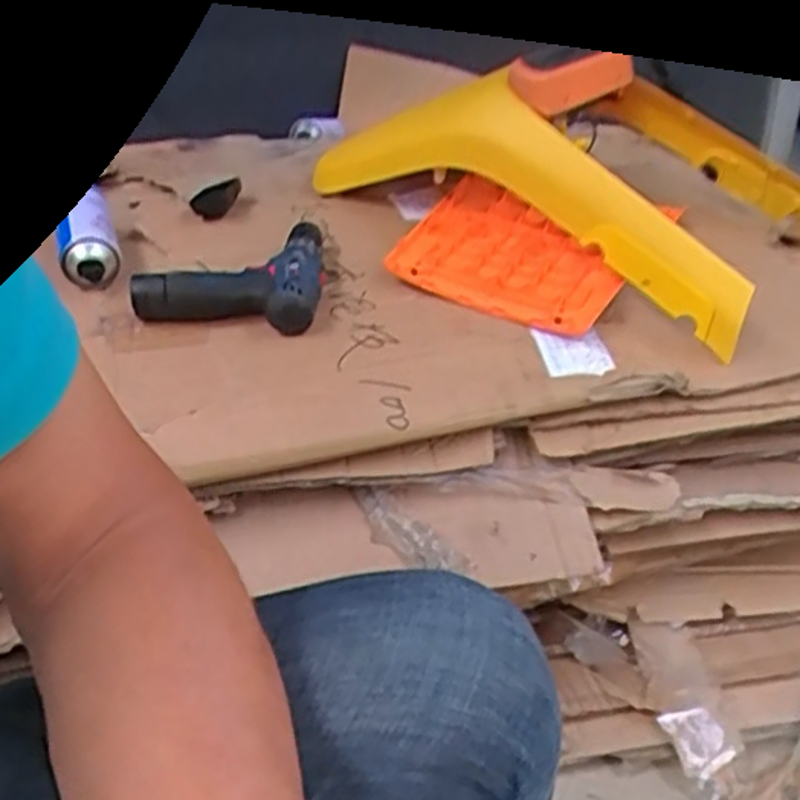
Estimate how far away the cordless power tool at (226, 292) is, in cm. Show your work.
Edge pixels: (134, 313), (322, 253)
Actual size parallel to the image plane ≈ 21.6 cm
Size in pixels = sqrt((322 - 134)^2 + (313 - 253)^2) = 197 px
Focal length ≈ 850 px
Distance = focal length * actual size / size in pixels = 850 * 21.6 / 197 = 93.2 cm
